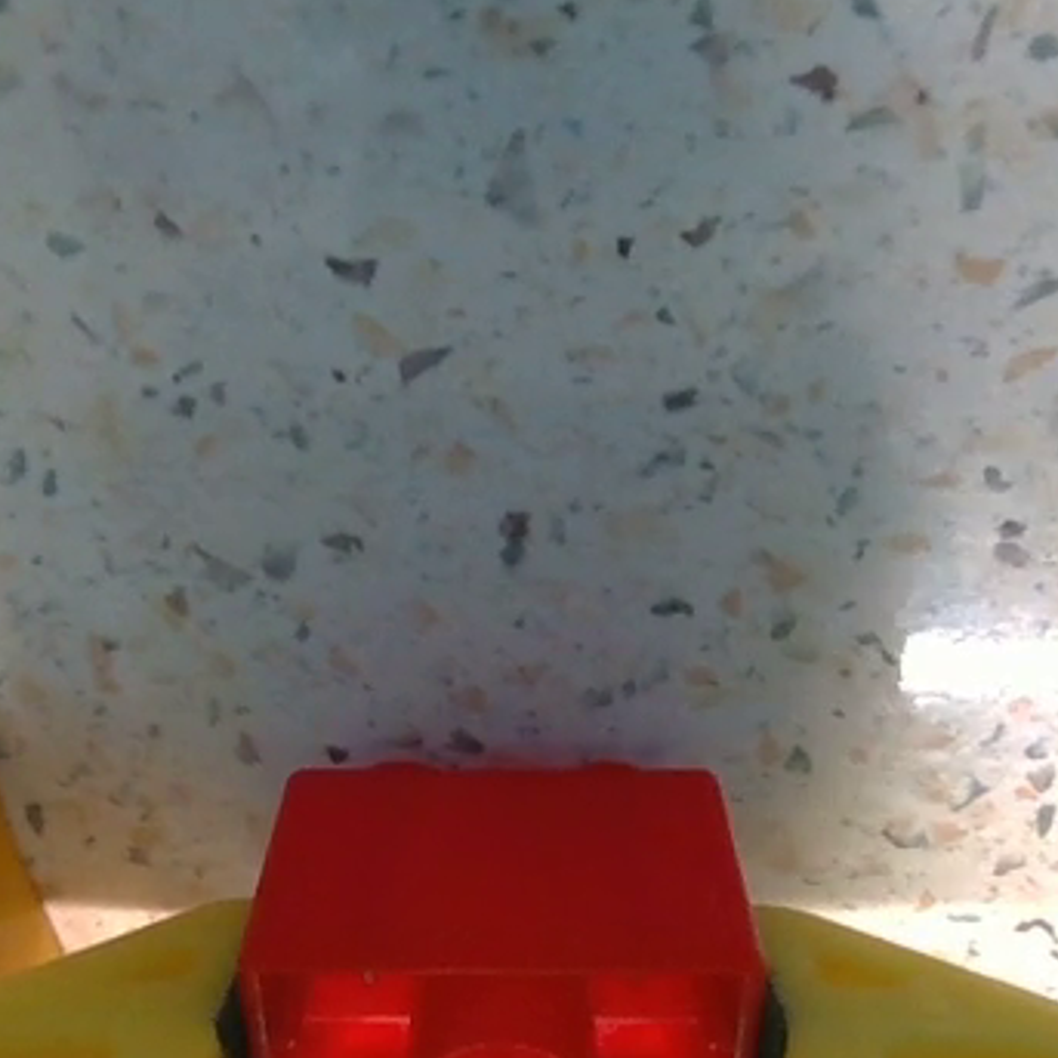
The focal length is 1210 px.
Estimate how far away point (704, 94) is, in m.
0.073
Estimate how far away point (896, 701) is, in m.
0.091
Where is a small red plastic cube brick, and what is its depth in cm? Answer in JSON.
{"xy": [504, 963], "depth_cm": 7.2}
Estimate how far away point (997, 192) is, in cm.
7.5
